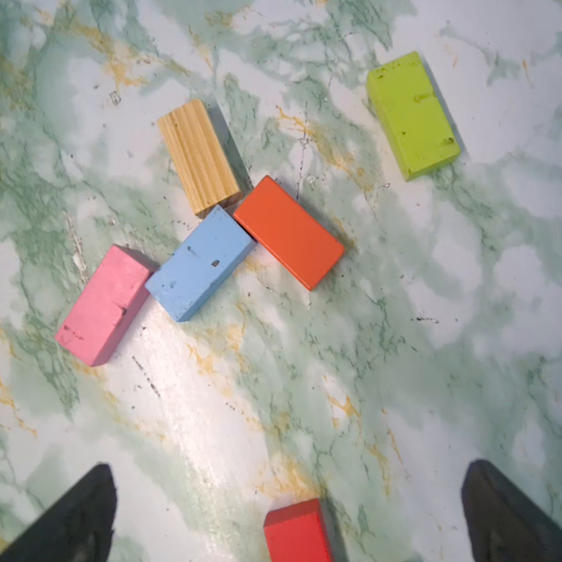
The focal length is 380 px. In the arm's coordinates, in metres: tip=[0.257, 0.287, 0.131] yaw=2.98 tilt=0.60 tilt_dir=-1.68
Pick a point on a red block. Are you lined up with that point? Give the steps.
Red block: at (303, 561)
Going straight down, the gripper lands at: (289, 393)
Offset right in the image: about 0.008 m
Offset up in the image: about -0.075 m
Image right, in the arm's axes = (cos(yaw), sin(yaw)) = (cos(2.98), sin(2.98)) = (-0.987, 0.161)
Image up, in the arm's axes = (-sin(yaw), cos(yaw)) = (-0.161, -0.987)
Move = offset right * image right + offset up * image up = 0.008 * (-0.987, 0.161) + (-0.075) * (-0.161, -0.987) = (0.004, 0.075) m
Goal = tip + move = (0.257, 0.287) + (0.004, 0.075) = (0.261, 0.362) m
Length of the move = sqrt(0.004^2 + 0.075^2) = 0.075 m
Lined up (within 0.02 m)? 0.075 >= 0.02, so no
